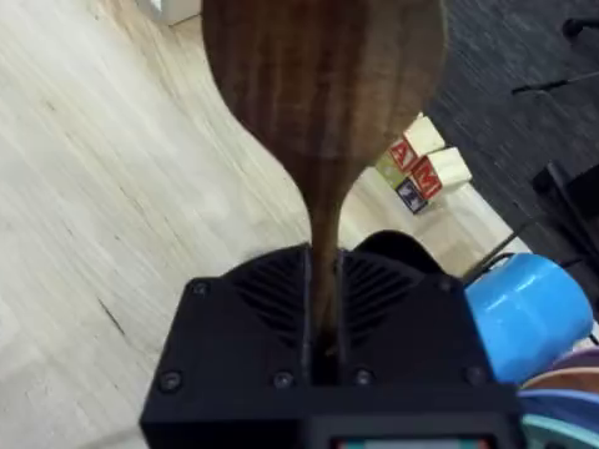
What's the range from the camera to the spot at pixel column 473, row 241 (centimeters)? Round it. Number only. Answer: 41
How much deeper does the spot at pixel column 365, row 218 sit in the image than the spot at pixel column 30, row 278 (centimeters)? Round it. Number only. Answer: 8
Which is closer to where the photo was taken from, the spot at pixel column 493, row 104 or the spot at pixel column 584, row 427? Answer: spot at pixel column 584, row 427
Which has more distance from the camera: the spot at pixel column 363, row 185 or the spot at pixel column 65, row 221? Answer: spot at pixel column 363, row 185
